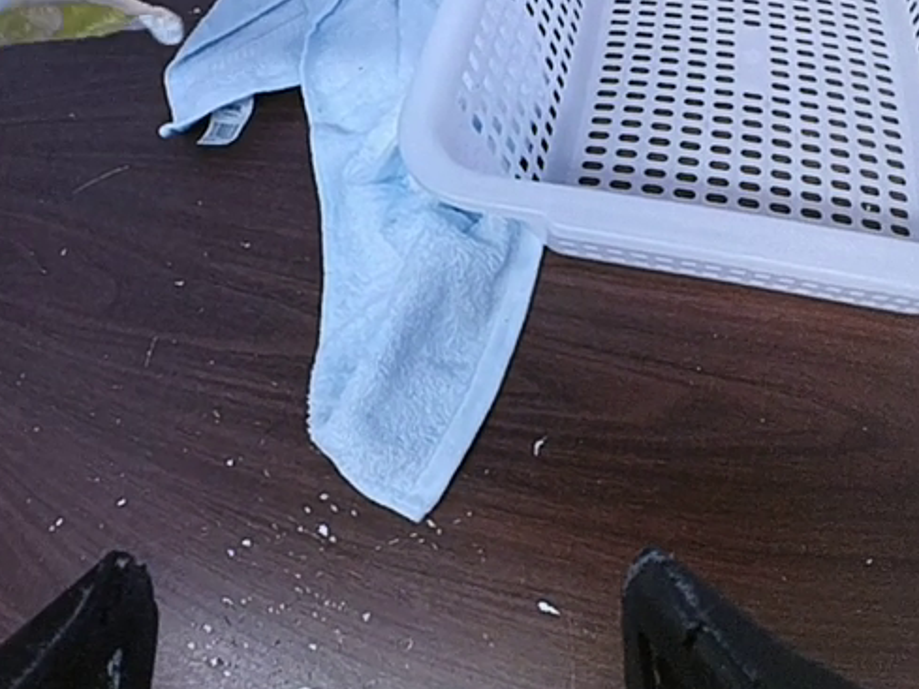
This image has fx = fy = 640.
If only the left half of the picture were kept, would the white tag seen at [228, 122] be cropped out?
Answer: no
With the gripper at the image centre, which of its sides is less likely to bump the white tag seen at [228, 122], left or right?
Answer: right
